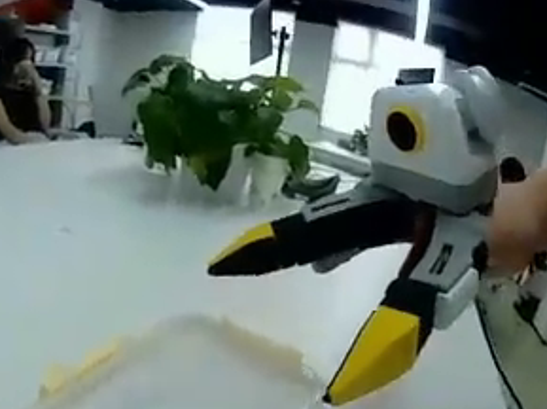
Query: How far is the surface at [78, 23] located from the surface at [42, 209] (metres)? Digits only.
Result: 6.257
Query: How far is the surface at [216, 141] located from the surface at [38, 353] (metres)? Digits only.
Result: 0.526
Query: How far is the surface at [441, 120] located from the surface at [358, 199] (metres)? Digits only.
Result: 0.084
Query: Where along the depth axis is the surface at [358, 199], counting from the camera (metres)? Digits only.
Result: 0.268
